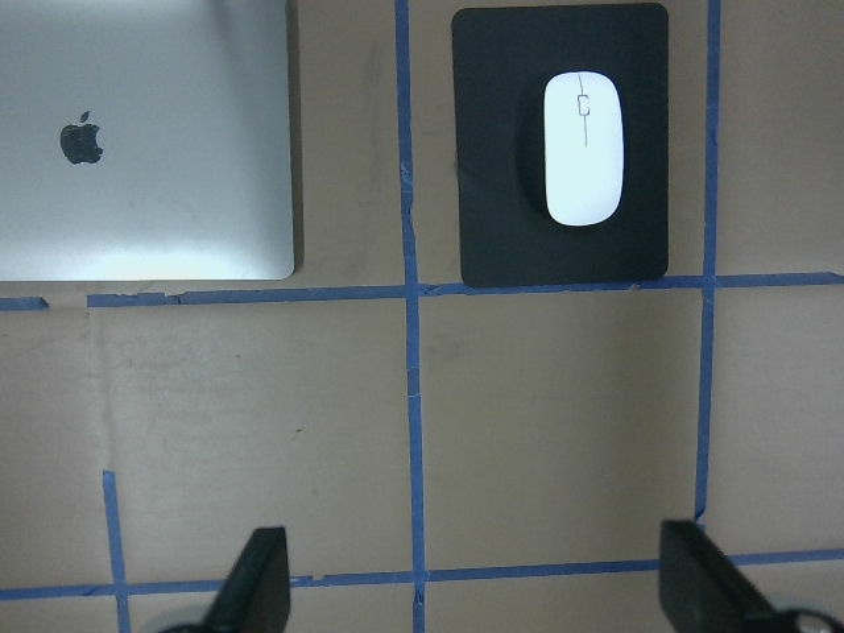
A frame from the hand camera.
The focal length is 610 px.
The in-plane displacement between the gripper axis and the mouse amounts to one hundred two millimetres right and one hundred seventy-nine millimetres up.
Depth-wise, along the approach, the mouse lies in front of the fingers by three hundred eleven millimetres.
